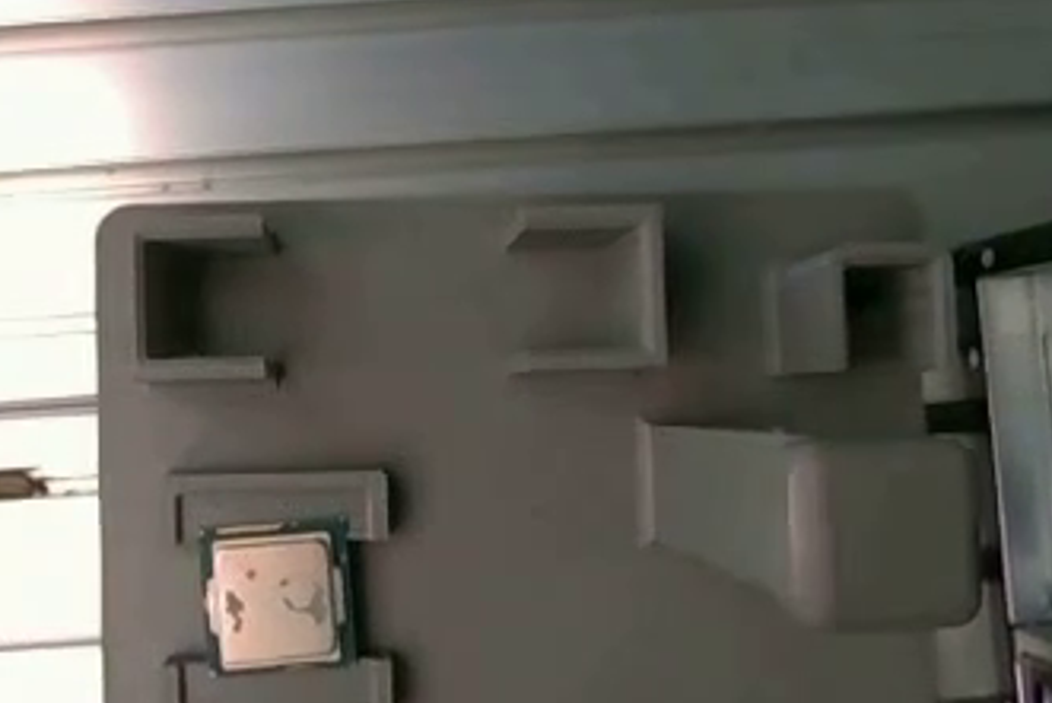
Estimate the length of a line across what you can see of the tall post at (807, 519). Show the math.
Actual span ~ 2.8 cm
Edges: (803, 617), (812, 439)
Span in pixels = sqrt((812 - 803)**2 + (617 - 439)**2) = 178 px
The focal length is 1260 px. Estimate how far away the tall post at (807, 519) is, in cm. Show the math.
Distance = focal length * actual span / span in pixels = 1260 * 2.8 / 178 = 19.8 cm
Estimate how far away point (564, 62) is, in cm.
34.2
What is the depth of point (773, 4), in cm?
34.3
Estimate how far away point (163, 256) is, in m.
0.309
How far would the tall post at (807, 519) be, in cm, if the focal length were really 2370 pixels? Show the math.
Distance = focal length * actual span / span in pixels = 2370 * 2.8 / 178 = 37.3 cm
